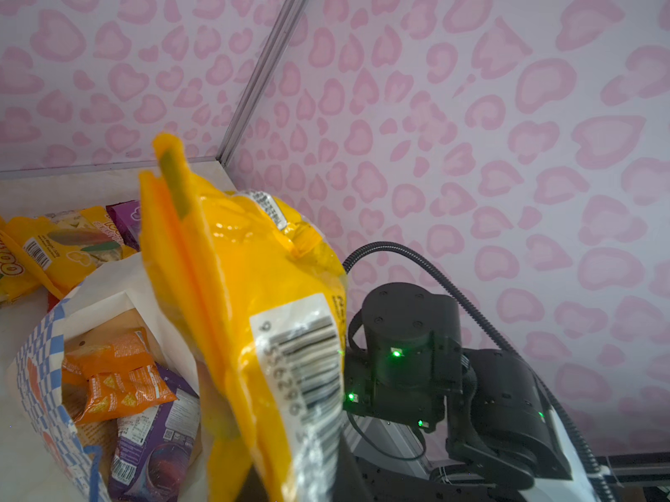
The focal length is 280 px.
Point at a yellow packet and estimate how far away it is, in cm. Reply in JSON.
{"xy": [61, 244], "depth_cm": 43.5}
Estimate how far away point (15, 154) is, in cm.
52.9
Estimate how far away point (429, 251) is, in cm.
60.7
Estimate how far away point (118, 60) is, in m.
0.512
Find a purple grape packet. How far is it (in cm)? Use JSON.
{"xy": [158, 433], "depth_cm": 39.6}
